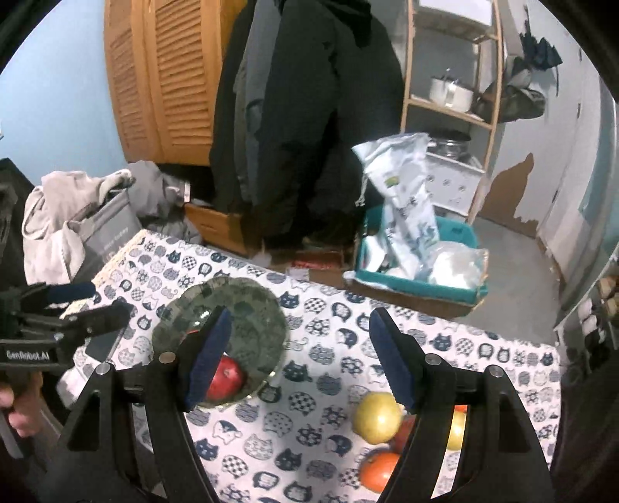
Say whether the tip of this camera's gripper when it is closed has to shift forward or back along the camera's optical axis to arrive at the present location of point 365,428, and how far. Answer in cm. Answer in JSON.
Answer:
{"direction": "forward", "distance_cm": 11.0}

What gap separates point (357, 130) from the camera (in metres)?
0.512

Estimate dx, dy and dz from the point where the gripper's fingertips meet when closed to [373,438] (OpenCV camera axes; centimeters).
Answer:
(9.7, 20.9, 10.1)

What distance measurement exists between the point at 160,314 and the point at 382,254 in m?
0.552

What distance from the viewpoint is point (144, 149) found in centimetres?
85.9

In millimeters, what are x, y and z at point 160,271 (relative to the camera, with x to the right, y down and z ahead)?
(-333, 50, 505)

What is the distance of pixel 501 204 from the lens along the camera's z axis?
3.920 feet

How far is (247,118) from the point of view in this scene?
1.702ft

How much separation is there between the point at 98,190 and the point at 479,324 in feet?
5.081

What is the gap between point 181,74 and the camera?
1.853 feet

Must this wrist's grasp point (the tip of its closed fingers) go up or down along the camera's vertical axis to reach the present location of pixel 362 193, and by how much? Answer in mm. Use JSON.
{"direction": "up", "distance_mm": 166}

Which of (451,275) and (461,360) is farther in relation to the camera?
(451,275)

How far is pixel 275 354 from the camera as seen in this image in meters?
0.365

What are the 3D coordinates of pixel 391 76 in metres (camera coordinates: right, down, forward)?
(0.291, -0.549, 0.567)

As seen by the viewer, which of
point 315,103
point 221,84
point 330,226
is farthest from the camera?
point 330,226

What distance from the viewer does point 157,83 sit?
0.606 m

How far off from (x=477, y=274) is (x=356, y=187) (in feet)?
1.241

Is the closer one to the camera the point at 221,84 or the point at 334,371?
the point at 334,371

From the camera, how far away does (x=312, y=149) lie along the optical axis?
0.528 meters

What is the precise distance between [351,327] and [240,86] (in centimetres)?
60.2

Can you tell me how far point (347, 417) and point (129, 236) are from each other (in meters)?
0.732

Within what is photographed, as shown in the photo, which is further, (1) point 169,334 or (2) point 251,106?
(2) point 251,106

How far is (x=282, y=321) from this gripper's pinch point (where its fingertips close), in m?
0.286

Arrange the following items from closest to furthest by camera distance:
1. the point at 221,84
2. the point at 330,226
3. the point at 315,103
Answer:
1. the point at 315,103
2. the point at 221,84
3. the point at 330,226

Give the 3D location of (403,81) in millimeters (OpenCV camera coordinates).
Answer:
(369, -595, 629)

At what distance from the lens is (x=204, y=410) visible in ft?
0.974

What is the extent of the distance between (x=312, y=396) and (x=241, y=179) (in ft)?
1.885
